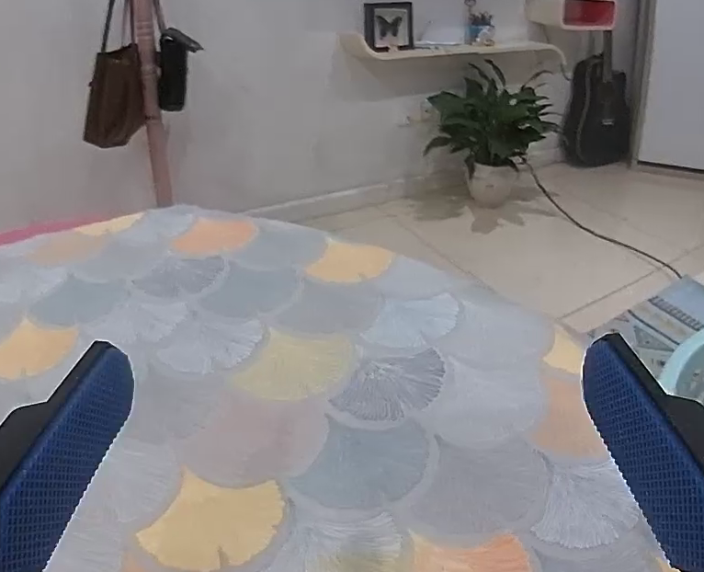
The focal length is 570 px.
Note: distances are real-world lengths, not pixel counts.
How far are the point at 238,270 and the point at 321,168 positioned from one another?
5.582 feet

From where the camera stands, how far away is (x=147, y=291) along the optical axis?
0.325 meters

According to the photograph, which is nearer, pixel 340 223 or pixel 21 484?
pixel 21 484

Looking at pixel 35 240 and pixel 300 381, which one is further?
pixel 35 240

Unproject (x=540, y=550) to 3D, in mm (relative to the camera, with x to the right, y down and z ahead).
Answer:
(68, 101, 187)

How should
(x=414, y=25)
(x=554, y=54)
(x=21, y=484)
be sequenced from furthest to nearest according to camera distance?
(x=554, y=54) → (x=414, y=25) → (x=21, y=484)

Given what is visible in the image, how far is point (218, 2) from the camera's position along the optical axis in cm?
155.2

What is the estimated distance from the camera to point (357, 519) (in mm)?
206

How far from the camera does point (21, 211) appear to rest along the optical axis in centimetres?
158.7

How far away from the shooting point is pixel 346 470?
227 millimetres

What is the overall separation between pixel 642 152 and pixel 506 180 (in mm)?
976

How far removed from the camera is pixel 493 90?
197.7 centimetres

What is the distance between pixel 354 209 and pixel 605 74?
1.401 m

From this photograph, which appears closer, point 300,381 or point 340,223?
point 300,381

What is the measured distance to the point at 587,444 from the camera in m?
0.226

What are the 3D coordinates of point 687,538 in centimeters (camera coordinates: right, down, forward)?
(4.8, 4.0, 6.7)

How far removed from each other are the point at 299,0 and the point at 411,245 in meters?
0.894

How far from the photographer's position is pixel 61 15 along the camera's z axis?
1358mm

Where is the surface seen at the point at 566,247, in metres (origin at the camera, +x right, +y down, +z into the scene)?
(0.737, -0.115, 1.855)

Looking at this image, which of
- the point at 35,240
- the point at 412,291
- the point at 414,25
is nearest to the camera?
the point at 412,291

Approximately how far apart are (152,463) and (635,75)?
284.4 centimetres

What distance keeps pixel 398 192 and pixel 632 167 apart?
124.4 cm

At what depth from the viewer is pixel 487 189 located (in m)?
2.051
